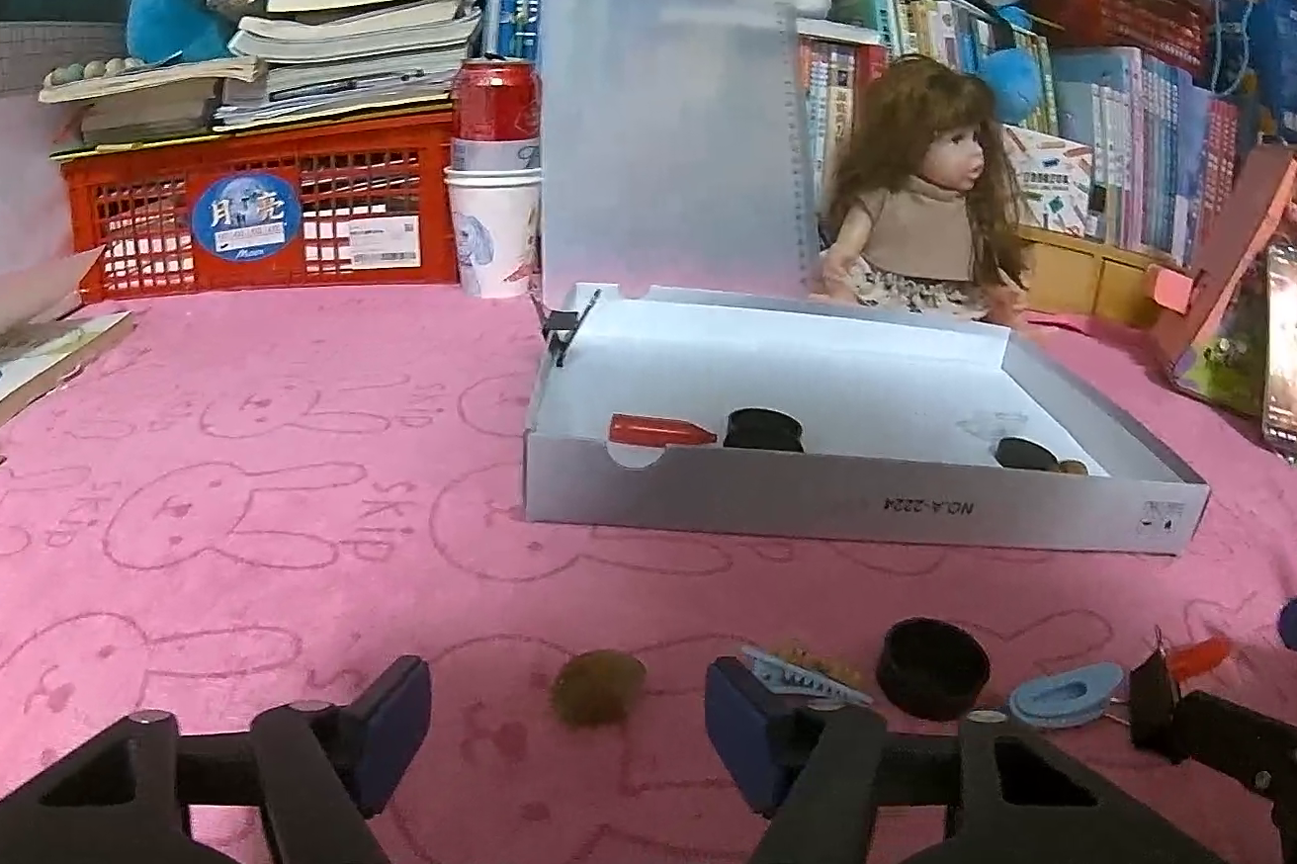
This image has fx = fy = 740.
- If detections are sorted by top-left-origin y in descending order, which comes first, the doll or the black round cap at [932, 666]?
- the black round cap
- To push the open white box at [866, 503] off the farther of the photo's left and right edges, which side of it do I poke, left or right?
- right
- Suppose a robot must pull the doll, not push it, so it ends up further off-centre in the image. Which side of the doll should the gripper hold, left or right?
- right
